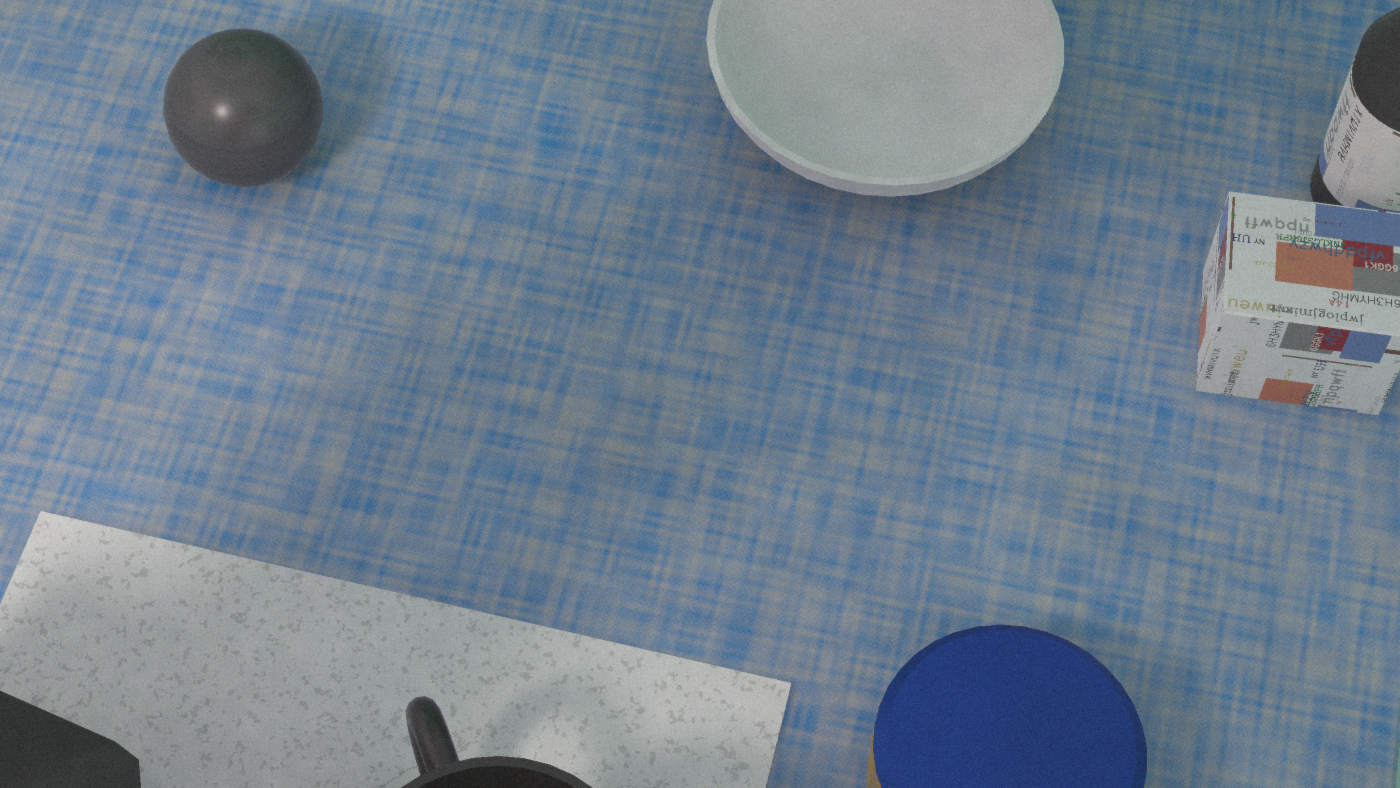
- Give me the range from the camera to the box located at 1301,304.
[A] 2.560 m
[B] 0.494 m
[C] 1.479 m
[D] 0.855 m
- [D] 0.855 m
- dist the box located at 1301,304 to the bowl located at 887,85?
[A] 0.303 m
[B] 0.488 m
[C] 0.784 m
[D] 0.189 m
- [D] 0.189 m
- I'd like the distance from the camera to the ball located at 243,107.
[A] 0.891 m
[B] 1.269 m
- [A] 0.891 m
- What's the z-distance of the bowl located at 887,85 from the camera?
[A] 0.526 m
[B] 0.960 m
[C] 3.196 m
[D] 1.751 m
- [B] 0.960 m
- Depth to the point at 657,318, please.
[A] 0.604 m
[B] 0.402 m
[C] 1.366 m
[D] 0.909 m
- [D] 0.909 m
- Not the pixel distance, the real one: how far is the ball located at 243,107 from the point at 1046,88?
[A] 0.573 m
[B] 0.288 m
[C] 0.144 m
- [B] 0.288 m
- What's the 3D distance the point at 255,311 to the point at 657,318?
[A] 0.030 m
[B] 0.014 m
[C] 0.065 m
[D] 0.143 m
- [D] 0.143 m
